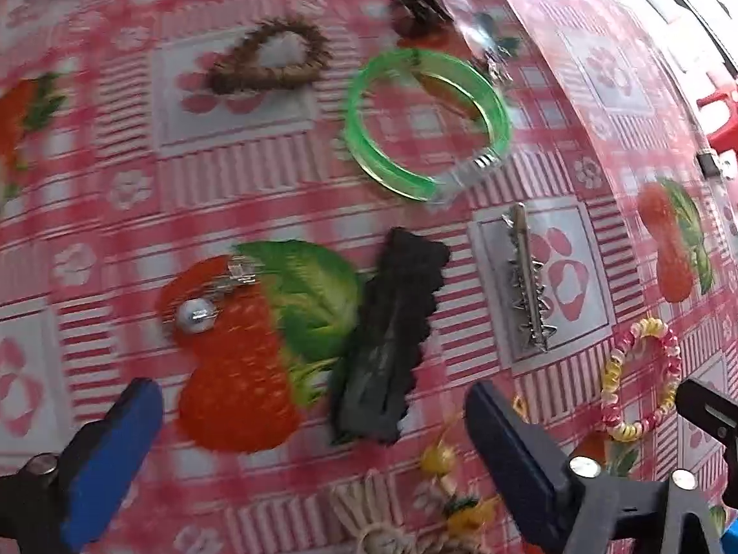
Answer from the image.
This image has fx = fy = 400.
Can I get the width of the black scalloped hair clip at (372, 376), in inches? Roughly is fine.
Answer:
Probably around 1 in.
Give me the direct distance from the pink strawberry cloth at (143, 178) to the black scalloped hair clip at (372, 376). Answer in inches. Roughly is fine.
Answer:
Roughly 5 in in a straight line.
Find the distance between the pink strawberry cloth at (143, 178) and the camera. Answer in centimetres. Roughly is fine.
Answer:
16 cm from the camera.
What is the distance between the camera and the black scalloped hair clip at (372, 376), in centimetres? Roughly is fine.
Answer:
That's 14 cm.
